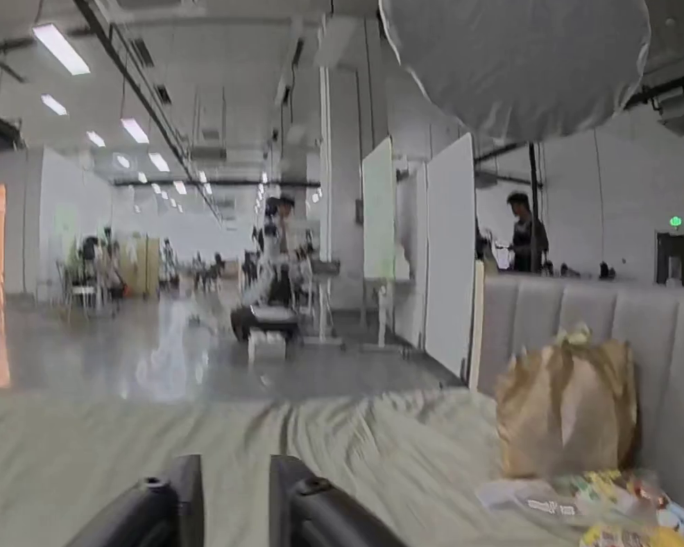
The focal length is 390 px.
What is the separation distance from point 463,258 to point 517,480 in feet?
7.745

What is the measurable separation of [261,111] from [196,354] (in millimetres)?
5654

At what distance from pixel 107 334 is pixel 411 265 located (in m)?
3.514

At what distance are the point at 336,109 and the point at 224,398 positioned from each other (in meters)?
5.148

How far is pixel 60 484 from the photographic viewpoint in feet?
1.506

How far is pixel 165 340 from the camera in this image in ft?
12.985

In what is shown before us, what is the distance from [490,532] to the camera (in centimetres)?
48.4

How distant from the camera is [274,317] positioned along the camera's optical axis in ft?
12.932

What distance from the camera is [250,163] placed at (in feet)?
24.075

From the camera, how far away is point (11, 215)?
17.275 feet

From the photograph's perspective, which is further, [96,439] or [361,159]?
[361,159]

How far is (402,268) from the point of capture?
3.932 metres

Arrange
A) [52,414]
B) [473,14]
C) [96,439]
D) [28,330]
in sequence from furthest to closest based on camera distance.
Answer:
1. [28,330]
2. [473,14]
3. [52,414]
4. [96,439]

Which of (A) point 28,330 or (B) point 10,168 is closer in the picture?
(A) point 28,330

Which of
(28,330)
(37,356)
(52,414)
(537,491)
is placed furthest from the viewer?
(28,330)

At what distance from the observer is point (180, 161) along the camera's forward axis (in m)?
6.874

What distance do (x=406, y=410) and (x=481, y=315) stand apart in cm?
38.4

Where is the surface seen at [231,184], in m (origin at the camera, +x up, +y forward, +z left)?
(1.689, 7.074, 2.020)

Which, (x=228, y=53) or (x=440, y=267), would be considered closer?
(x=440, y=267)

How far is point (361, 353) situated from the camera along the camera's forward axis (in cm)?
385.1

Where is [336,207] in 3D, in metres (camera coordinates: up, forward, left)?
(1.004, 6.026, 0.071)

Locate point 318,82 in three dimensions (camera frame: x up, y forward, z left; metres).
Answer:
(3.458, 6.671, 0.272)

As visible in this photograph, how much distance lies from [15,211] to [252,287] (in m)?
5.083
